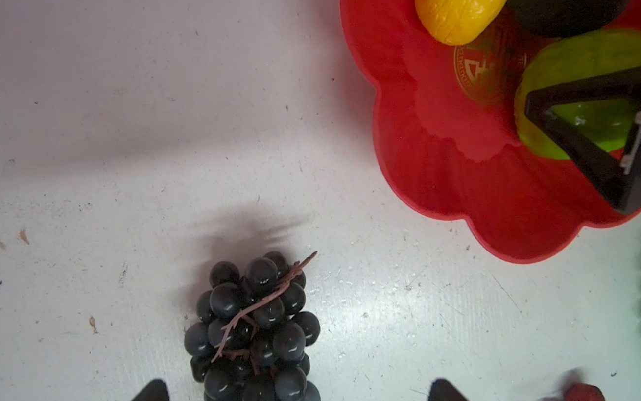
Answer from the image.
Question: distance camera the surface at (601,275)
[cm] No need to be exact.
Answer: Approximately 30 cm.

Question: Let me know the depth of the surface at (344,320). [cm] No need to be exact.
Answer: 24 cm from the camera.

Question: Can you tell how much farther the camera is from the surface at (429,301) than from the surface at (638,169) in cm? No need to be exact.
Answer: Estimated 9 cm.

Question: I'd like the distance from the camera to the surface at (95,307). [cm] No need to be exact.
Answer: Its depth is about 20 cm.

Question: Tell me how far it is between the surface at (638,169) and the surface at (83,202). [cm] No need to be exact.
Answer: Roughly 29 cm in a straight line.

